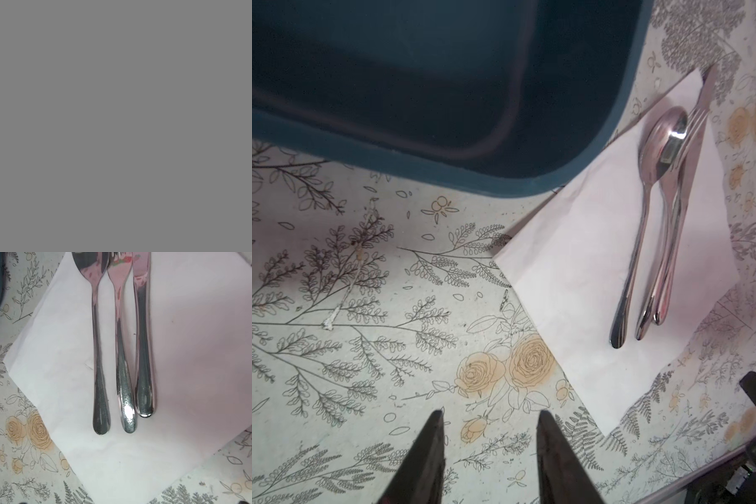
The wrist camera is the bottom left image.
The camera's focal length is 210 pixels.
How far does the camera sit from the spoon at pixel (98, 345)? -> 0.177m
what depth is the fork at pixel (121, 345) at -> 0.166m
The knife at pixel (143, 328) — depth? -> 0.157m
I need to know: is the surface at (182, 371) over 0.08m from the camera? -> Yes
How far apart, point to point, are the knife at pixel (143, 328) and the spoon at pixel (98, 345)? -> 0.042m
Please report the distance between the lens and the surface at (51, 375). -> 0.200m
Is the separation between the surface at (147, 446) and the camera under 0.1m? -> No
